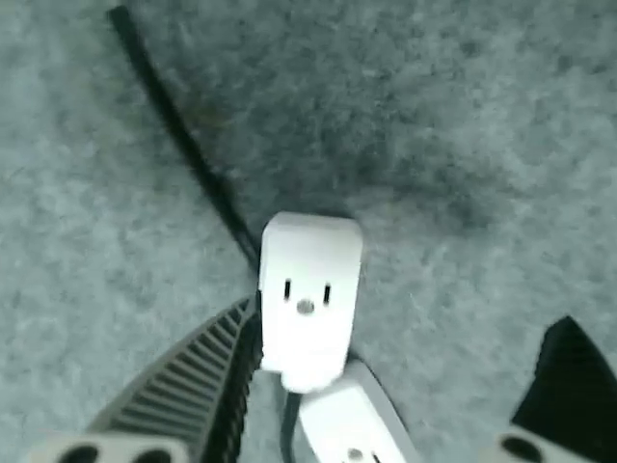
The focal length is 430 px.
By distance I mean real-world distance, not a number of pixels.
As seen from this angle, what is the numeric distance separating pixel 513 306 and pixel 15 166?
0.603ft

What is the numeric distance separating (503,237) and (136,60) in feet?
0.43

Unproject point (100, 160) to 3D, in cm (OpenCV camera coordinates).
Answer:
(-7.1, -2.5, 15.1)

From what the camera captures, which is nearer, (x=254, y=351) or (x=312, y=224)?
(x=254, y=351)

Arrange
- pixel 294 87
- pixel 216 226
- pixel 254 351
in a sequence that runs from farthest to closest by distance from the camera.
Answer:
pixel 216 226, pixel 294 87, pixel 254 351

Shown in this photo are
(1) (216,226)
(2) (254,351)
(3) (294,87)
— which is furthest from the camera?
(1) (216,226)

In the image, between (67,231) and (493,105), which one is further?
(67,231)

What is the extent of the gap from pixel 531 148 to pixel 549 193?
16 mm

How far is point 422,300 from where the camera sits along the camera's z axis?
0.16 meters

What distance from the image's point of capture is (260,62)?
0.430ft

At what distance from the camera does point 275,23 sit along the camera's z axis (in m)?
0.13

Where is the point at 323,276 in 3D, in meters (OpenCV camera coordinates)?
(0.005, 0.013, 0.136)

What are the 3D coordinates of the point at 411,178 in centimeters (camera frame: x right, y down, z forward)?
(3.3, -1.8, 13.9)

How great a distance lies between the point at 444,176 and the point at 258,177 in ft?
0.20

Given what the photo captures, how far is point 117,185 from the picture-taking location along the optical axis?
6.08 inches

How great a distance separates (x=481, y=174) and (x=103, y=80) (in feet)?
0.41

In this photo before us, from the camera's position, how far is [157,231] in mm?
160

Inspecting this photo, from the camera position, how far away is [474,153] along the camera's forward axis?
0.439ft

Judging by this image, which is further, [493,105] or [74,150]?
[74,150]

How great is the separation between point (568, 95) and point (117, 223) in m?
0.15

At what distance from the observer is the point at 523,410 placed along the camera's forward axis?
0.270ft

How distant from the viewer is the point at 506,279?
0.15 m

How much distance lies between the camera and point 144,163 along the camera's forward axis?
14.9 centimetres
